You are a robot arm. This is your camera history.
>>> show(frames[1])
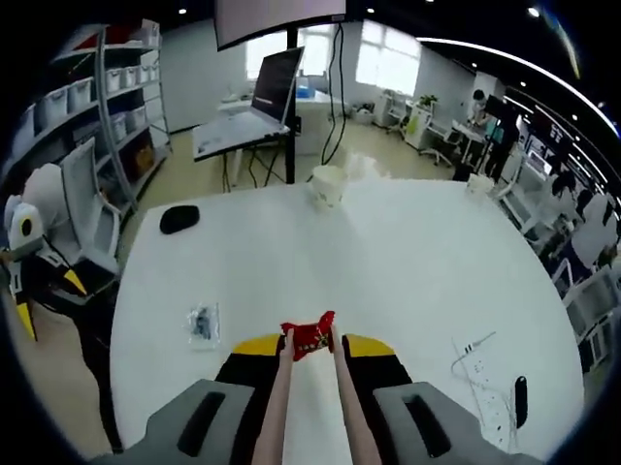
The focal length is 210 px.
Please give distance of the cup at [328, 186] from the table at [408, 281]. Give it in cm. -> Close to 23.1 cm.
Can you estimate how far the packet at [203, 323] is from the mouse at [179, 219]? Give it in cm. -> They're about 24.4 cm apart.
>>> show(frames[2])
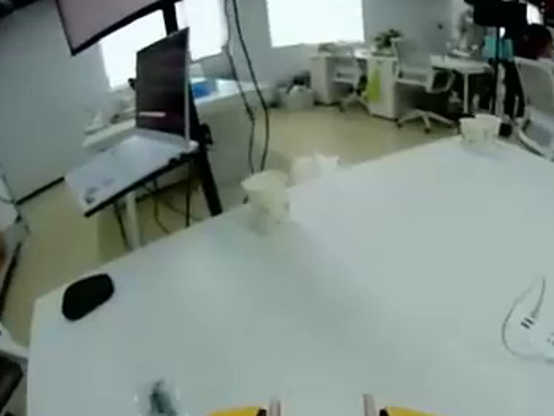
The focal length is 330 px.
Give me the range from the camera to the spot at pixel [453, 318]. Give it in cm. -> The spot at pixel [453, 318] sits about 33.3 cm away.
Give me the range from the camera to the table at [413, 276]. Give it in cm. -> That's 40.8 cm.
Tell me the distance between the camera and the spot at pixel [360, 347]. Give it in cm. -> Close to 32.7 cm.
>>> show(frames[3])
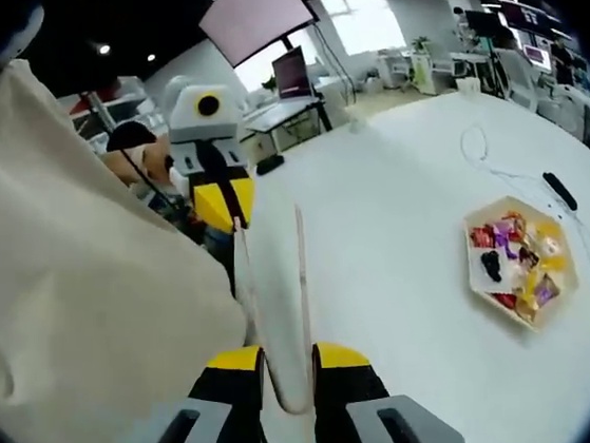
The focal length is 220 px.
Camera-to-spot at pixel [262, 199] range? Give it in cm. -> Close to 58.6 cm.
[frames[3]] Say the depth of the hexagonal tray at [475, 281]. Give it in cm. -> Maybe 18.8 cm.
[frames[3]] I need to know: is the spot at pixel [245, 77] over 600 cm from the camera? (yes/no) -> no
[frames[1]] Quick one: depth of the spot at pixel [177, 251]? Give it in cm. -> About 33.7 cm from the camera.
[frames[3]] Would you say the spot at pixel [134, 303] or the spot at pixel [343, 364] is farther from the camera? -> The spot at pixel [134, 303] is further away.
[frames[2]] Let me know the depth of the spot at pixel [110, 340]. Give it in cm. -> 39.0 cm, roughly.
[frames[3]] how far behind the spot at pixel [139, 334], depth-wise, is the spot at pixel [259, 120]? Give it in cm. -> 81.1 cm, approximately.
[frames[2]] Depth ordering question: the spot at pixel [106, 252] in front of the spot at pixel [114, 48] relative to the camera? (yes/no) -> yes
